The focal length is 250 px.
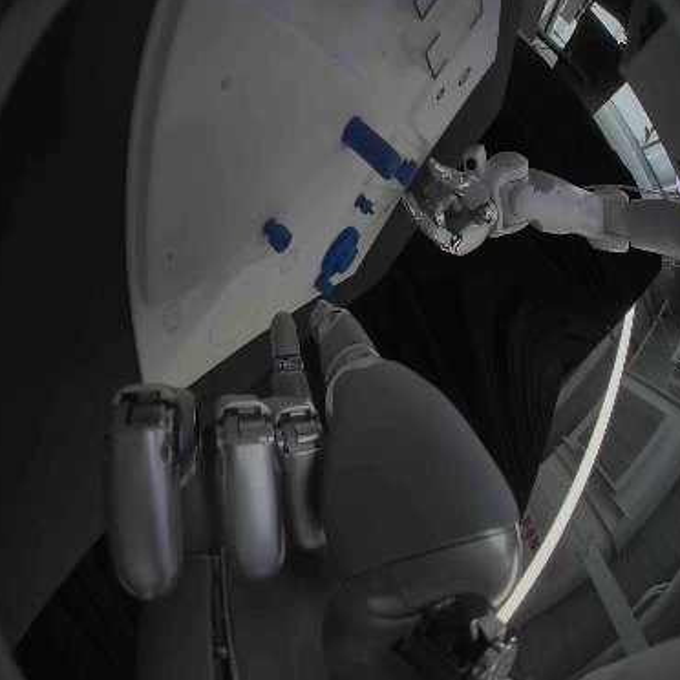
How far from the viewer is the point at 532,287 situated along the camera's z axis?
40.78 inches

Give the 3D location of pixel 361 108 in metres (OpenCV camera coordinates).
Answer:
(0.012, -0.119, 0.134)

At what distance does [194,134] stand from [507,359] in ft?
3.99

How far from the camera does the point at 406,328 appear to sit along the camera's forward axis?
3.269ft

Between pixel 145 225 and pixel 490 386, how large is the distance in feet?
3.82

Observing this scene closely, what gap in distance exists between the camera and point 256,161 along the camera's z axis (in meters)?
0.10

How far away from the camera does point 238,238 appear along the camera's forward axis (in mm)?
129

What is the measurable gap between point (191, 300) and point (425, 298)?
0.98 metres

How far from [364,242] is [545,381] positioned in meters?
1.24

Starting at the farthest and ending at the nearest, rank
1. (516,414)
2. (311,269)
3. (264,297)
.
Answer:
(516,414), (311,269), (264,297)

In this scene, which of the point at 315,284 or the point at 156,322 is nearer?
the point at 156,322

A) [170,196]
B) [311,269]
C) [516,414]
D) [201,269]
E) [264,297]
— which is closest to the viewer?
[170,196]

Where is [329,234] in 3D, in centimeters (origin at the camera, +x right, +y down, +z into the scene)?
(-1.1, -9.3, 26.4)

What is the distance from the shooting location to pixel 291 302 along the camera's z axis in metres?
0.30

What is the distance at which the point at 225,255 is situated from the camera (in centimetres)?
12.8

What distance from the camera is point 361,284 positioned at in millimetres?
625

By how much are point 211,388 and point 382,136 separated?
27.6 centimetres

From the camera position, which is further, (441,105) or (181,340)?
(441,105)

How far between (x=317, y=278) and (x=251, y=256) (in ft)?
0.57

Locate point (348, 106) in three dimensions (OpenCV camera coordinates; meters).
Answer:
(0.004, -0.111, 0.124)

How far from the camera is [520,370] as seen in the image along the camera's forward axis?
3.226 feet

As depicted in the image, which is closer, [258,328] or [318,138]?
[318,138]

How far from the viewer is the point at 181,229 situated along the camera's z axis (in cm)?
9.2
